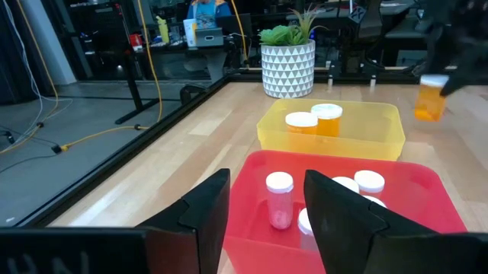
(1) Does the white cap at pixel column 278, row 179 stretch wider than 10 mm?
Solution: yes
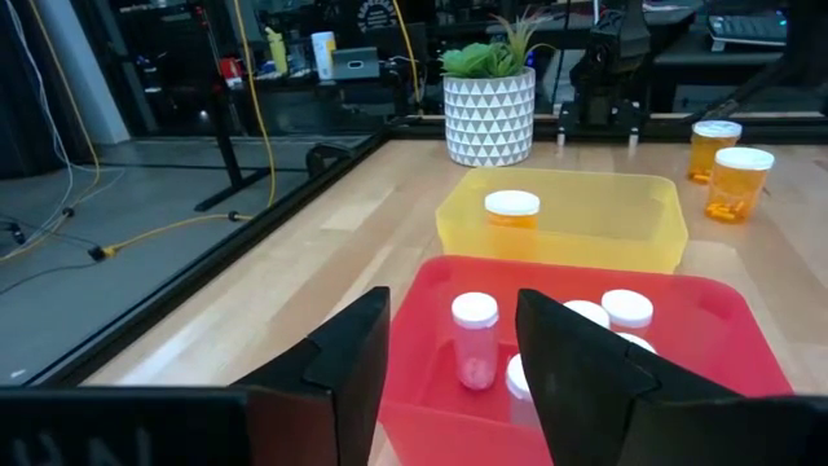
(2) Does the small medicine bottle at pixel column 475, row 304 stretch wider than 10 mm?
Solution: yes
